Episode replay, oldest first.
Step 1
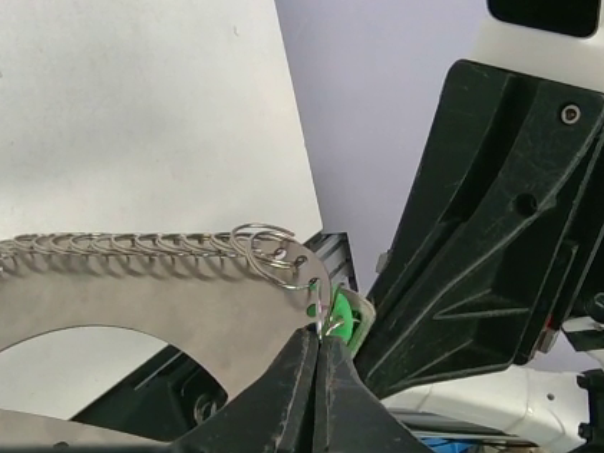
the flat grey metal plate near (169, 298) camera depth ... 18.8 centimetres
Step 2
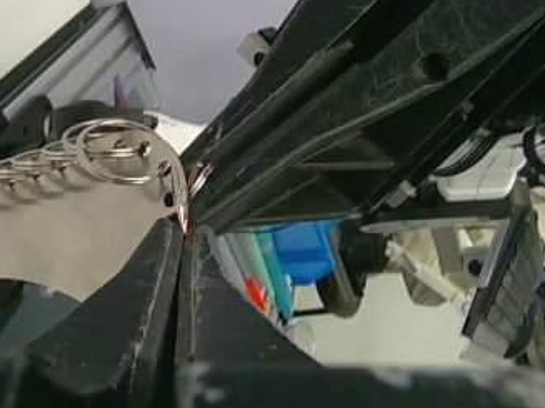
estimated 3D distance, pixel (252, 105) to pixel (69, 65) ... 53.3 centimetres
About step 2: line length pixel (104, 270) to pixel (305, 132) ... 6.4 centimetres
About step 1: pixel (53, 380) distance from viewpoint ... 37.4 centimetres
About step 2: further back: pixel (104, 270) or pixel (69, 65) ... Pixel (69, 65)
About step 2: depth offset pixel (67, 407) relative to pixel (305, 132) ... -13.1 centimetres
